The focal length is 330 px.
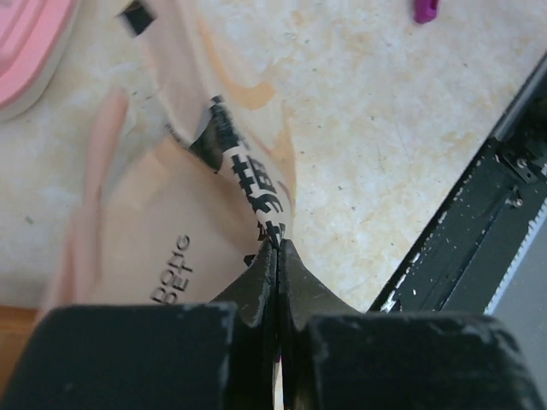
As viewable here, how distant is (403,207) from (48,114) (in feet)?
1.227

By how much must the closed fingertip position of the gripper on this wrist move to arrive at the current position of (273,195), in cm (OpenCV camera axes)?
(-0.3, -2.4, 0.5)

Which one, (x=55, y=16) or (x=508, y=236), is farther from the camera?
(x=508, y=236)

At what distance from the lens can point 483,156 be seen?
0.433 meters

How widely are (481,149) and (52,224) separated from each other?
0.494 m

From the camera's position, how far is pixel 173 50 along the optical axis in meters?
0.177

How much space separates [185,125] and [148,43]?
0.046m

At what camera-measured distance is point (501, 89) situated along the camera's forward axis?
1.496ft

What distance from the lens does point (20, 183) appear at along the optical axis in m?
0.282

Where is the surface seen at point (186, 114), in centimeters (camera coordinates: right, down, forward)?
(-5.2, -5.1, 18.8)

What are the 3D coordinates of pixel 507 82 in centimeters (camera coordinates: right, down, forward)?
(32.0, -17.2, 46.1)

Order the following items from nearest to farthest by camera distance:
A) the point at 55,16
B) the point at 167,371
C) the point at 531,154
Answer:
the point at 167,371
the point at 55,16
the point at 531,154

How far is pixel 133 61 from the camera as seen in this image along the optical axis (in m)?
0.318

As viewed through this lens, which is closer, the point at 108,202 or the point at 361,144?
the point at 108,202

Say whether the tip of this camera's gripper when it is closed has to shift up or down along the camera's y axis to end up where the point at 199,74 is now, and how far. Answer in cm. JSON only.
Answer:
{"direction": "up", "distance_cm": 9.0}

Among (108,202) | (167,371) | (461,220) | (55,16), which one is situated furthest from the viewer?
(461,220)

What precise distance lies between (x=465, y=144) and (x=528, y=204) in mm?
120

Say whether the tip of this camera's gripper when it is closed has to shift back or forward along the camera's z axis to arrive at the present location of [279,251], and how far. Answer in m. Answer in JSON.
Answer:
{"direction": "back", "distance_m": 0.019}

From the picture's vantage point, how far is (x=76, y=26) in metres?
0.306

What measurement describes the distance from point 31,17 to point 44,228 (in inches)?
6.39

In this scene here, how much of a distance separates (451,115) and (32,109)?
460 millimetres

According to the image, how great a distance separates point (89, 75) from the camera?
0.305 m

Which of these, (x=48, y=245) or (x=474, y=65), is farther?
(x=474, y=65)

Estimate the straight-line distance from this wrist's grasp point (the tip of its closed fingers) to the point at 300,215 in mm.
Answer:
204

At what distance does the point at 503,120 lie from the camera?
450 mm

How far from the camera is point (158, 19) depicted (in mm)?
173

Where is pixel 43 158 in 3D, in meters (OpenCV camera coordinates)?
(-0.205, -0.041, 0.288)
